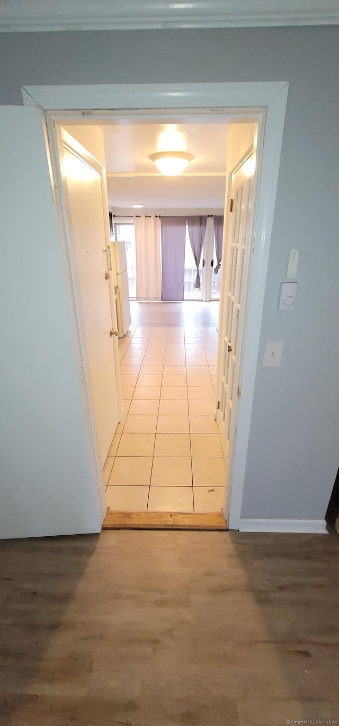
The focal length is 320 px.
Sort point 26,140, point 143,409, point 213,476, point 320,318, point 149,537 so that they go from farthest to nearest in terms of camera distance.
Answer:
1. point 143,409
2. point 213,476
3. point 149,537
4. point 320,318
5. point 26,140

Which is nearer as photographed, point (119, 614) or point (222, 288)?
point (119, 614)

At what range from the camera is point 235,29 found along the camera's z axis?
3.29 feet

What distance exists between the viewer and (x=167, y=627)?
1352mm

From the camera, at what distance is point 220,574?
1561 millimetres

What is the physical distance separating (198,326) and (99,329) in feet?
13.0

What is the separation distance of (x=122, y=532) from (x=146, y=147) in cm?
259

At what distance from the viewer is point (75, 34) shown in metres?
1.02

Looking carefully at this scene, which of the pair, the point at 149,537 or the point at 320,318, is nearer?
the point at 320,318

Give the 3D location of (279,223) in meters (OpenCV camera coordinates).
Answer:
(0.42, -0.53, 1.21)

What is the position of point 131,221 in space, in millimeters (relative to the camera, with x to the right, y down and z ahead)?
(-917, -3370, 7582)

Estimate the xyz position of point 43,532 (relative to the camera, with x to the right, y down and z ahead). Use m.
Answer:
(-0.69, 0.93, 1.75)

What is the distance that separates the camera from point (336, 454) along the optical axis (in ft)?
5.30

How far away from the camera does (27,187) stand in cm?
113

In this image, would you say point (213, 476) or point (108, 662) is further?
point (213, 476)

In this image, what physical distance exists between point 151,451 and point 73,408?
110 centimetres

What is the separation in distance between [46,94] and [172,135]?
1.17 m

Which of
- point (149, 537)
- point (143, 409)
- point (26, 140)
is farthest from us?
point (143, 409)

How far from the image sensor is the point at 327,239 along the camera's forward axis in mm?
1232

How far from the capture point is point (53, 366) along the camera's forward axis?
1.38 meters

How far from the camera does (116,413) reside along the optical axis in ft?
8.67

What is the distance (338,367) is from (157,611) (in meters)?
1.35

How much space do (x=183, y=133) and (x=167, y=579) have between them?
8.22 ft
